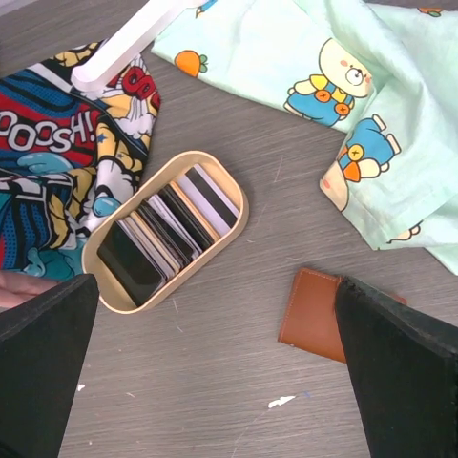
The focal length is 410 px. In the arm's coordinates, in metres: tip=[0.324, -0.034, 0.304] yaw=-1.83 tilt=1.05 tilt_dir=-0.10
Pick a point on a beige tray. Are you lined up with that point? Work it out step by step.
Beige tray: at (114, 298)
Spot straight below the gripper: (292, 292)
Error right in the picture ≈ -0.192 m
Error up in the picture ≈ -0.005 m
Picture right, in the arm's axes = (cos(yaw), sin(yaw)) = (cos(-1.83), sin(-1.83)) = (-0.256, -0.967)
Picture up, in the arm's axes = (-sin(yaw), cos(yaw)) = (0.967, -0.256)
Move = error right × picture right + error up × picture up = -0.192 × (-0.256, -0.967) + (-0.005) × (0.967, -0.256) = (0.044, 0.187) m
New position = tip + move = (0.324, -0.034) + (0.044, 0.187) = (0.368, 0.153) m
Distance to move = √(0.044² + 0.187²) = 0.192 m
Lined up (within 0.02 m)? 0.192 ≥ 0.02, so no
